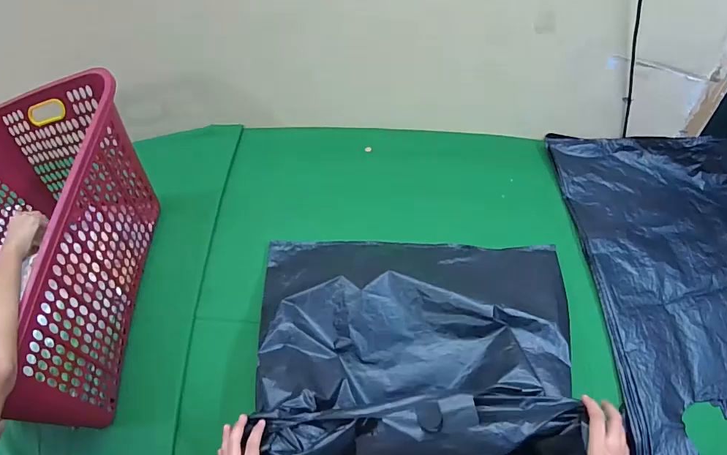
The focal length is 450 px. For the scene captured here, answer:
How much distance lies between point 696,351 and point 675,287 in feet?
0.42

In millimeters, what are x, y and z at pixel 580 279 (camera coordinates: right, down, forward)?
(376, 82, 711)

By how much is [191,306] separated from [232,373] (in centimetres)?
14.5

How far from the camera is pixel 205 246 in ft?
2.59

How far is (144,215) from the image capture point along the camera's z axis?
75.6 centimetres

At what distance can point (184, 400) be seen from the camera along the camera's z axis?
2.055ft

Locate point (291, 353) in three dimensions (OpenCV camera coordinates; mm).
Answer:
(-104, 176, 614)

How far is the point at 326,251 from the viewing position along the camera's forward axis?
0.73m

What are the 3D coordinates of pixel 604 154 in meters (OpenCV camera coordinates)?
(0.499, -0.169, 0.841)

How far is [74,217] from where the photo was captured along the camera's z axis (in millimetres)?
510

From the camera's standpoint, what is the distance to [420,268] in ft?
2.20

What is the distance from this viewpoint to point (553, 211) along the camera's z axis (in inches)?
30.91

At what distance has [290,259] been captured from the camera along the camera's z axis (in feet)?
2.44

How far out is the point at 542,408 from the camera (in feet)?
1.57
